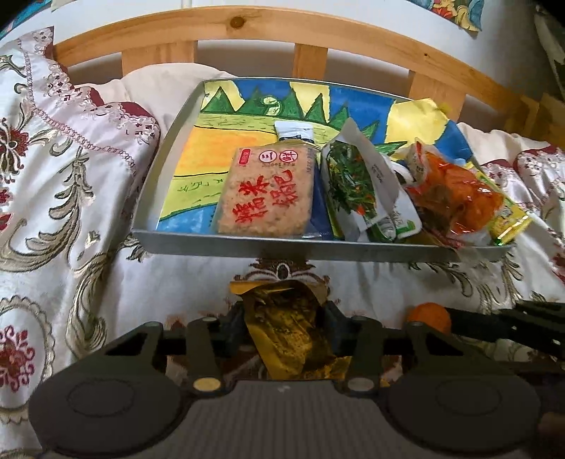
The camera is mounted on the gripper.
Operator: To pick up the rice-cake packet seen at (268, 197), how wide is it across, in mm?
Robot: 75 mm
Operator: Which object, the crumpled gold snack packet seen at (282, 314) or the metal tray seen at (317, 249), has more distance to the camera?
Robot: the metal tray
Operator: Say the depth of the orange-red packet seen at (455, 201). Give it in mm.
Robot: 167 mm
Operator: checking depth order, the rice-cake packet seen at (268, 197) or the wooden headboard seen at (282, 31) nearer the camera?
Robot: the rice-cake packet
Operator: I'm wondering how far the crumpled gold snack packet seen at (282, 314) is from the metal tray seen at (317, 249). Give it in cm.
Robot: 6.1 cm
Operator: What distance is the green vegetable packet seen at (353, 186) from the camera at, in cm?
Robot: 19.2 cm
